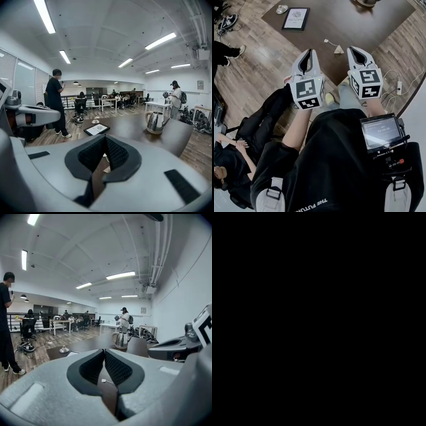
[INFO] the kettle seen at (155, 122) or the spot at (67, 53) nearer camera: the kettle seen at (155, 122)
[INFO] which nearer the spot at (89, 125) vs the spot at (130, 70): the spot at (89, 125)
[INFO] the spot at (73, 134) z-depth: 1.60 m
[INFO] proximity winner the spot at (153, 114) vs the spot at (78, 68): the spot at (153, 114)
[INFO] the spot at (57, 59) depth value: 2.86 m
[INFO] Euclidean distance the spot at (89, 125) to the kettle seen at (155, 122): 0.63 m
